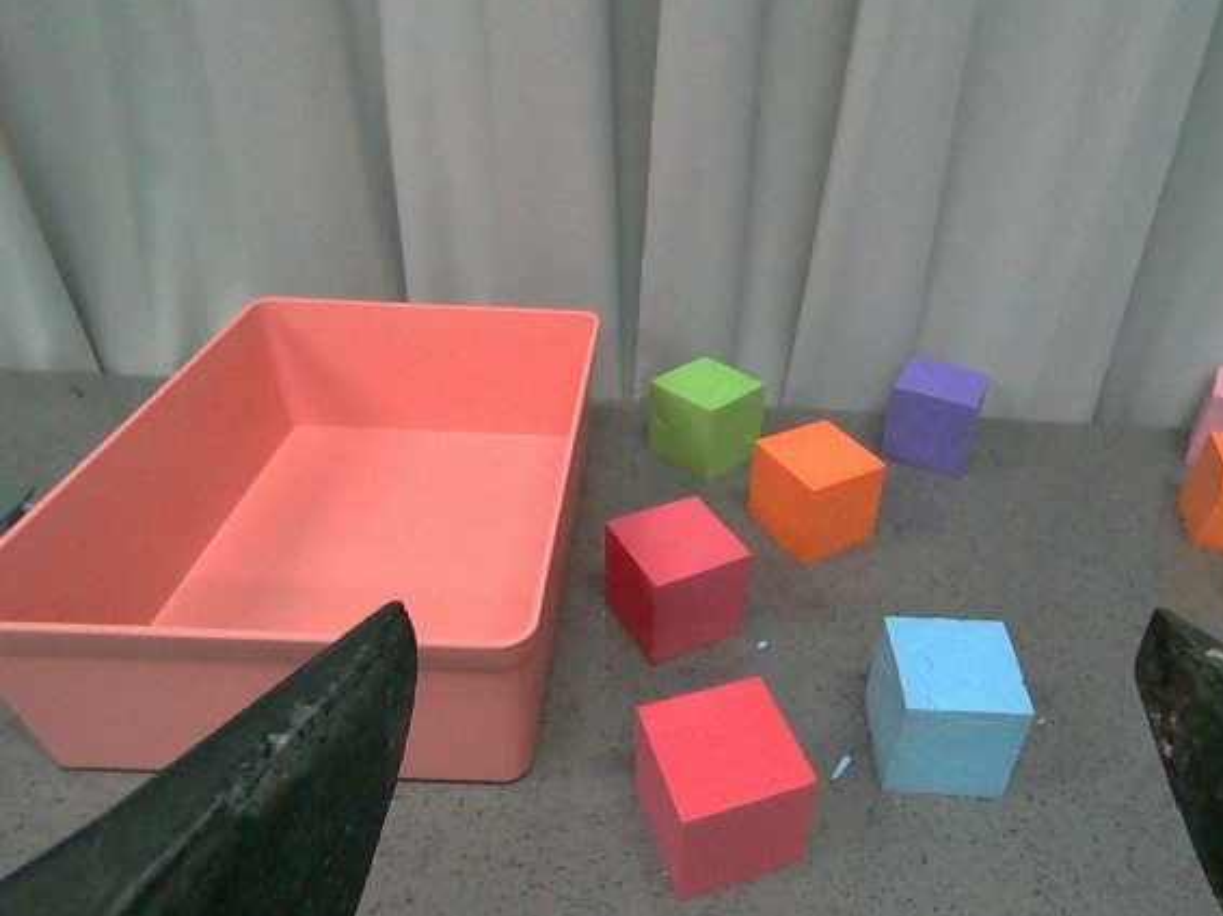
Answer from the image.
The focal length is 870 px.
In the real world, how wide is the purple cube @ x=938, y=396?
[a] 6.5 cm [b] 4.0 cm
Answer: a
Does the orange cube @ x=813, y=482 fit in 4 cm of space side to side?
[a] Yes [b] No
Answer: b
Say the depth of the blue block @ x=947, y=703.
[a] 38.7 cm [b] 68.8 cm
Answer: a
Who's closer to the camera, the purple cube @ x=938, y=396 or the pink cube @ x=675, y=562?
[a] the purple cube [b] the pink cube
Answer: b
